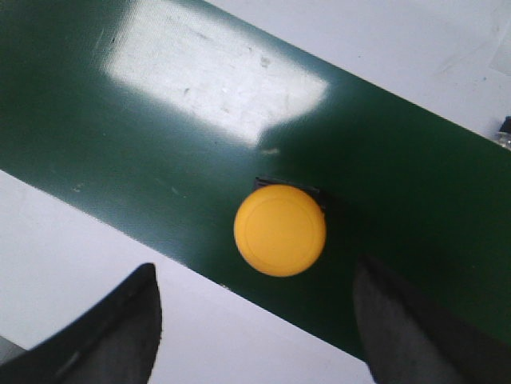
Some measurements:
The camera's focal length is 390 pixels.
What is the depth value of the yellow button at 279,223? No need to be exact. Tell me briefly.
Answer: The depth is 0.15 metres.
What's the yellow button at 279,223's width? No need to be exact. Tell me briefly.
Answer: Around 0.03 metres, I'd say.
